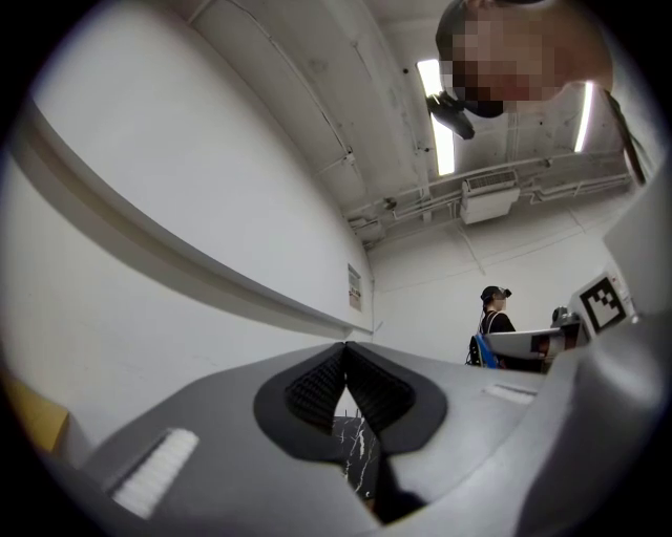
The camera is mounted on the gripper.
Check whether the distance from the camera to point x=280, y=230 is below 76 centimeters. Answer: No.
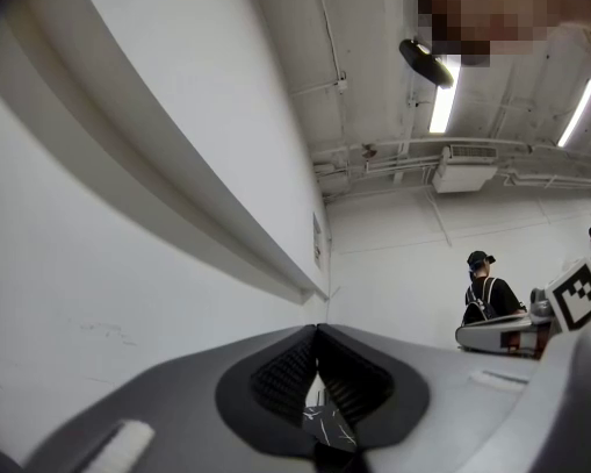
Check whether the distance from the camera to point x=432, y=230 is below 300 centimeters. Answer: Yes.
